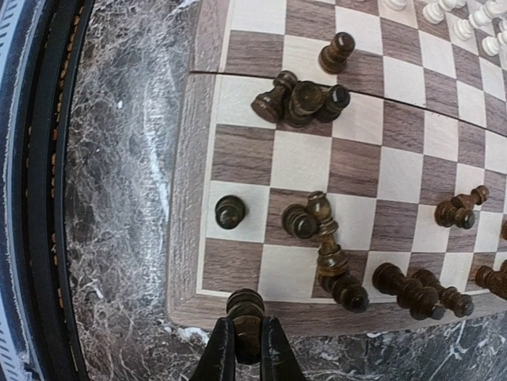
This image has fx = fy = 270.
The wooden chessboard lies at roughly 13.9 centimetres from the camera.
